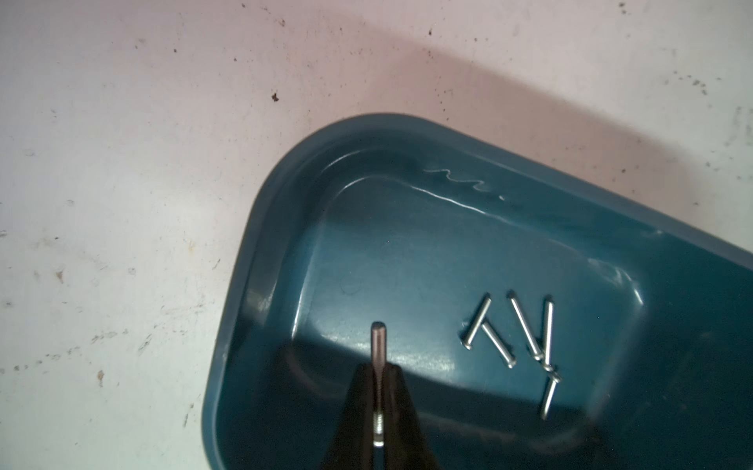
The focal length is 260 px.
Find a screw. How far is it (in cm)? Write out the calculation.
Pixel: (479, 317)
Edges: (464, 347), (488, 294)
Apparent size = sqrt((488 - 464)^2 + (347 - 294)^2) = 58 px
Actual size ≈ 3.5 cm
Distance = focal length * actual size / apparent size = 260 * 3.5 / 58 = 15.7 cm
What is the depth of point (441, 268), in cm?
16.1
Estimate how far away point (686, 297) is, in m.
0.150
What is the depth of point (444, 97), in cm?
14.7
